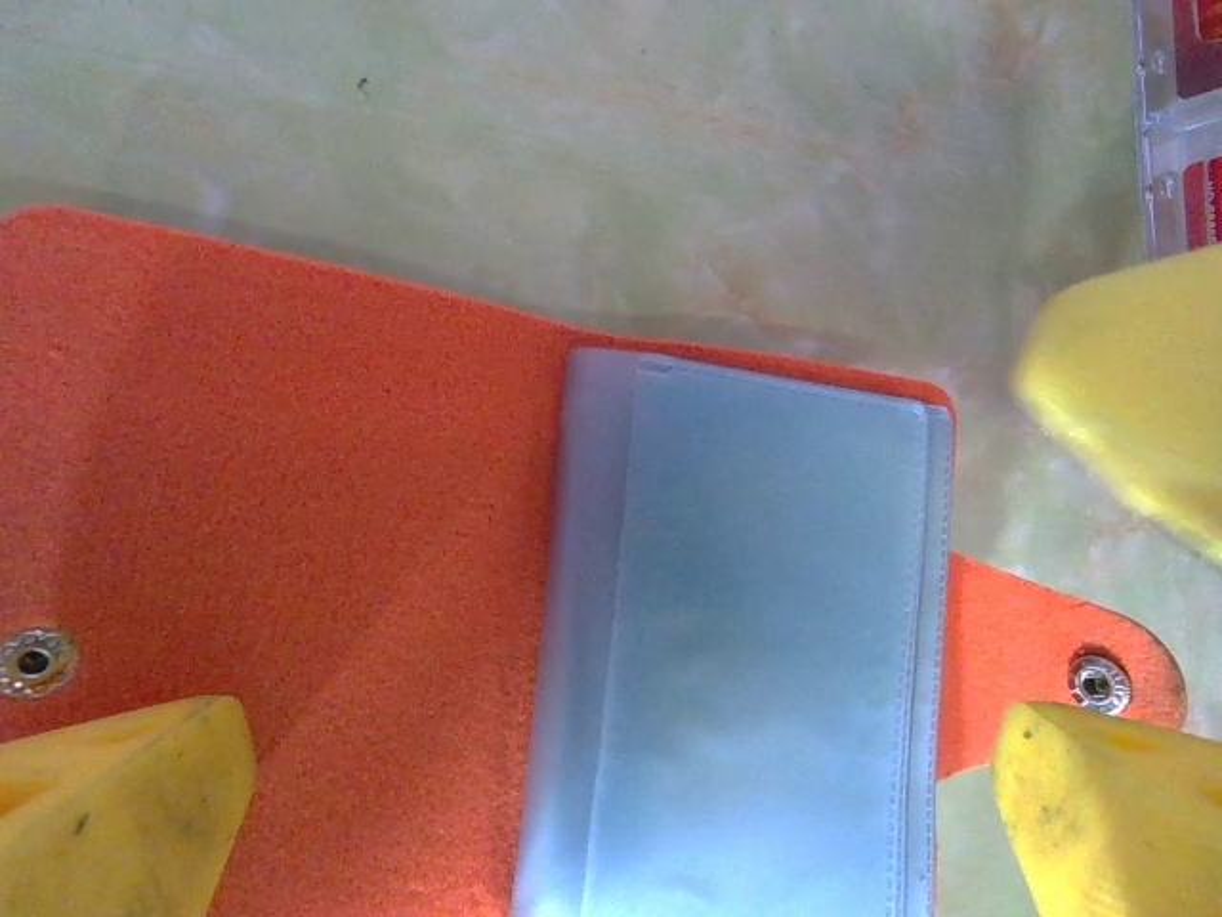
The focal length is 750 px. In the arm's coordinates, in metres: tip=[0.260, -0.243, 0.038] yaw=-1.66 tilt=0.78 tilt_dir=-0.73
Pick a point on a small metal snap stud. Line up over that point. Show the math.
Small metal snap stud: pixel (41, 654)
Where the gripper would land: (568, 672)
Offset right in the image ~ -0.063 m
Offset up in the image ~ 0.005 m
Image right, in the arm's axes = (cos(yaw), sin(yaw)) = (cos(-1.66), sin(-1.66)) = (-0.089, -0.996)
Image up, in the arm's axes = (-sin(yaw), cos(yaw)) = (0.996, -0.089)
Move = offset right * image right + offset up * image up = -0.063 * (-0.089, -0.996) + 0.005 * (0.996, -0.089) = (0.011, 0.062) m
New position = tip + move = (0.260, -0.243) + (0.011, 0.062) = (0.271, -0.181) m
Length of the move = sqrt(0.011**2 + 0.062**2) = 0.063 m
Lined up before moving (within 0.02 m)? 0.063 >= 0.02, so no
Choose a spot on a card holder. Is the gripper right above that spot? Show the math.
Card holder: pixel (736, 744)
Where the gripper would land: (568, 672)
Offset right in the image ~ 0.027 m
Offset up in the image ~ -0.012 m
Image right, in the arm's axes = (cos(yaw), sin(yaw)) = (cos(-1.66), sin(-1.66)) = (-0.089, -0.996)
Image up, in the arm's axes = (-sin(yaw), cos(yaw)) = (0.996, -0.089)
Move = offset right * image right + offset up * image up = 0.027 * (-0.089, -0.996) + (-0.012) * (0.996, -0.089) = (-0.014, -0.026) m
New position = tip + move = (0.260, -0.243) + (-0.014, -0.026) = (0.246, -0.269) m
Length of the move = sqrt((-0.014)**2 + (-0.026)**2) = 0.030 m
Lined up (within 0.02 m)? 0.030 >= 0.02, so no
